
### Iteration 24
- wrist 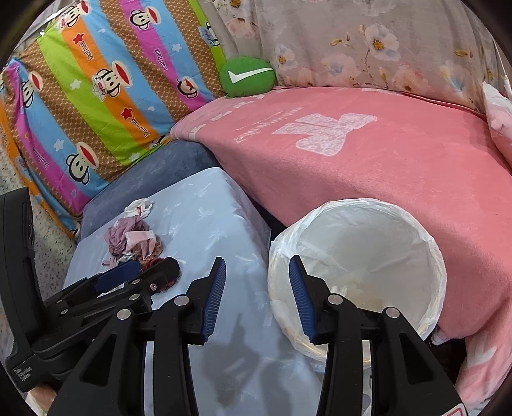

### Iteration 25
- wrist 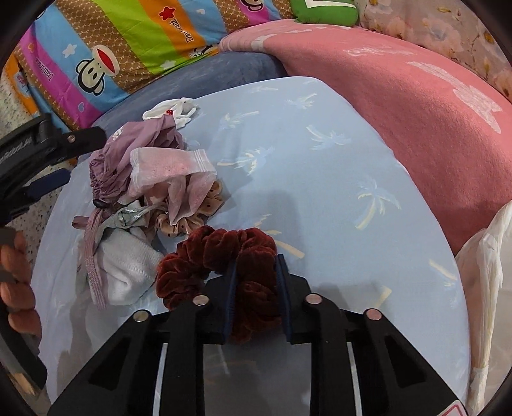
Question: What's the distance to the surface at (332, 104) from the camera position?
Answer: That's 218 millimeters.

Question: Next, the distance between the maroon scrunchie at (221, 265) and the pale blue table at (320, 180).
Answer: approx 103 millimeters

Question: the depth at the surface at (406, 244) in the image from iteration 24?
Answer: Somewhere near 253 millimeters.

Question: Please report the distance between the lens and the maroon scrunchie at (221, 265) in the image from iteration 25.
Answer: I'd estimate 114 millimeters.

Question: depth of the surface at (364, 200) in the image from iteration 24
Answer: Looks like 291 millimeters.

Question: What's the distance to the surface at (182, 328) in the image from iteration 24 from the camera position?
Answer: It's 66 millimeters away.

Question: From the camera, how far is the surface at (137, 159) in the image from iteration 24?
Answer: The depth is 957 millimeters.

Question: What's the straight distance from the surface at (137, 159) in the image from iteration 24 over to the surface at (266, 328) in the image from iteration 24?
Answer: 1114 millimeters

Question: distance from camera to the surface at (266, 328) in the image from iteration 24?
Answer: That's 214 millimeters.

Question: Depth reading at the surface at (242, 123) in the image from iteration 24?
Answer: Around 649 millimeters.

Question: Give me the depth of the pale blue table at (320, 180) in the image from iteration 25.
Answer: Looks like 156 millimeters.

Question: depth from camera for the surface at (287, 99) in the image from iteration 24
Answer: Depth: 756 millimeters.

